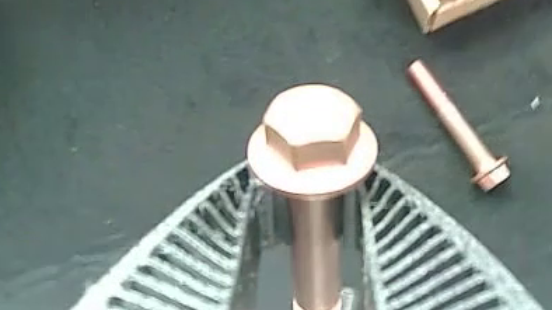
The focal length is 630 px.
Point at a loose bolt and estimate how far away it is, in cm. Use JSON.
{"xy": [456, 126], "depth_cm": 31.3}
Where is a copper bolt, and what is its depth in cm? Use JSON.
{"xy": [308, 234], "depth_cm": 11.8}
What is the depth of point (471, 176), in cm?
31.7
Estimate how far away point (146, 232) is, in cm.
31.3
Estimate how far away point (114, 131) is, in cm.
32.0
